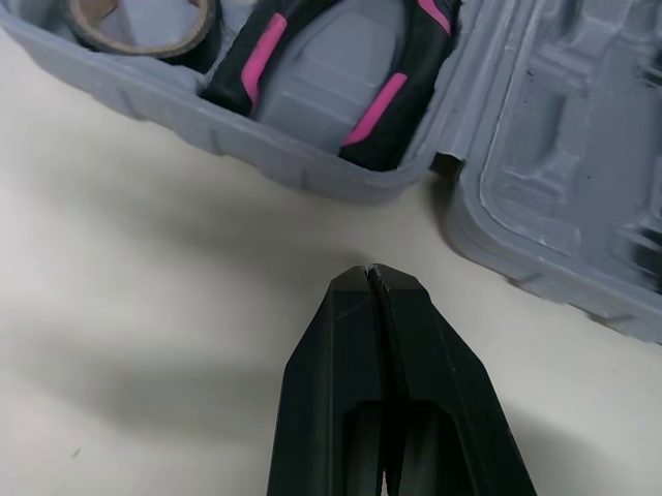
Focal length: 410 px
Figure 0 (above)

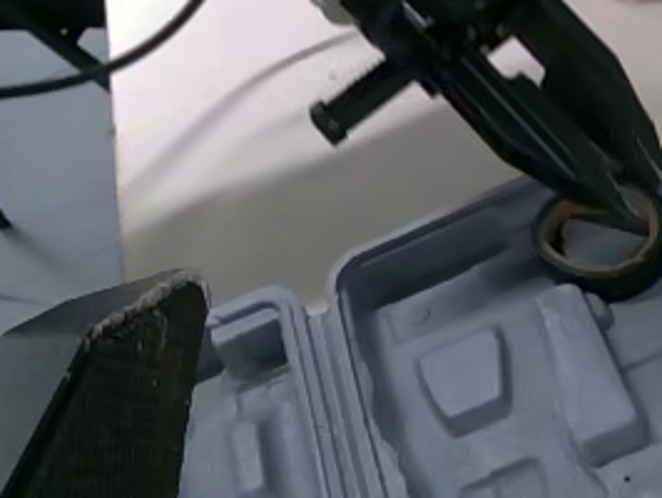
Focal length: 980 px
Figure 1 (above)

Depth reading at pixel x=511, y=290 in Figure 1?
It's roughly 313 mm from the lens.
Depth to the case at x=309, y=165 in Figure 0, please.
The depth is 98 mm.
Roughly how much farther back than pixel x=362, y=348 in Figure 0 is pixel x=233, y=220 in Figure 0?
Looks like 42 mm.
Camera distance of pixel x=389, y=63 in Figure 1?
That's 292 mm.
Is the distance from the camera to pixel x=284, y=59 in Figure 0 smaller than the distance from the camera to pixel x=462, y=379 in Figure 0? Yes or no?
no
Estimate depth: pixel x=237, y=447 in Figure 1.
318 mm, roughly.
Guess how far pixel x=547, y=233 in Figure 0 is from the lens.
Its depth is about 94 mm.
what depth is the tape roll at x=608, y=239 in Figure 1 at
The tape roll at x=608, y=239 in Figure 1 sits about 303 mm away.
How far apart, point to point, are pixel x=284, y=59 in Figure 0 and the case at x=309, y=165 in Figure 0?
Approximately 45 mm.
